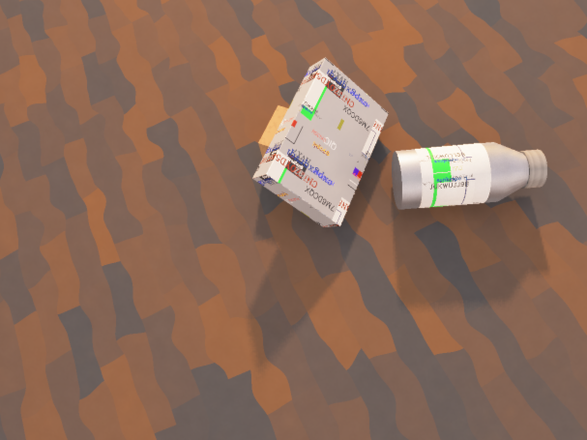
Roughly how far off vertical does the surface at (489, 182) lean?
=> 46 deg
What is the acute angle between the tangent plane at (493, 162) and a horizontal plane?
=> 9 deg
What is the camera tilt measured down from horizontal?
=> 68 deg
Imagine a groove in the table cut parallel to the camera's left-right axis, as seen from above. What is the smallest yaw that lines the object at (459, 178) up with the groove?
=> 3 deg
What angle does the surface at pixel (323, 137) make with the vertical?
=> 50 deg
